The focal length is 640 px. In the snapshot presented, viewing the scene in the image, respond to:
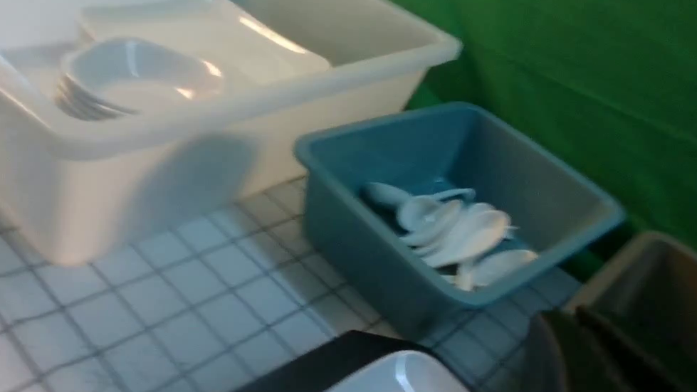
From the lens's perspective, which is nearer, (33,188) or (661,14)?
(33,188)

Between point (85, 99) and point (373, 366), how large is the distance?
295 mm

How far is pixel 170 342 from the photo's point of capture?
468 mm

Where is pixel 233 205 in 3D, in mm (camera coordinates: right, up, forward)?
(-112, -9, 629)

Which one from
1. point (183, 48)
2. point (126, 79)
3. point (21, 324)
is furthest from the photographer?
point (183, 48)

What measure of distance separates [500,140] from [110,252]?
0.435 m

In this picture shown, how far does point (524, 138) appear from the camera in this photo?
2.344ft

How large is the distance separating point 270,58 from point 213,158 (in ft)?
1.022

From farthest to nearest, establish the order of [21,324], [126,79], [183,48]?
[183,48] → [126,79] → [21,324]

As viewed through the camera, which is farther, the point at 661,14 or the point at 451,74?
the point at 451,74

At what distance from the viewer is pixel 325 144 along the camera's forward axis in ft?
1.925

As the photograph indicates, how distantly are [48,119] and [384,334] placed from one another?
0.309 metres

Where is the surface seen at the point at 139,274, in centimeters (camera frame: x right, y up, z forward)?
(-16.7, -6.3, 51.5)

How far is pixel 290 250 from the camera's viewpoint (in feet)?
1.963

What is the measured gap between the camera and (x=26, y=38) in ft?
2.332

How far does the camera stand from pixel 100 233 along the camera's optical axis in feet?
1.622

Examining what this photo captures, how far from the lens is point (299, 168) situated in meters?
0.668

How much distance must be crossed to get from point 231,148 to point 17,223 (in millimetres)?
179

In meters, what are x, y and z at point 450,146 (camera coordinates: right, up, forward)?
(0.118, 0.057, 0.748)

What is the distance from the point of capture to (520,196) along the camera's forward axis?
0.723 m

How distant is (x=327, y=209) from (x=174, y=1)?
0.424m

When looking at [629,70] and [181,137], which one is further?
[629,70]

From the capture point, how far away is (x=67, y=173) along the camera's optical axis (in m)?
0.424
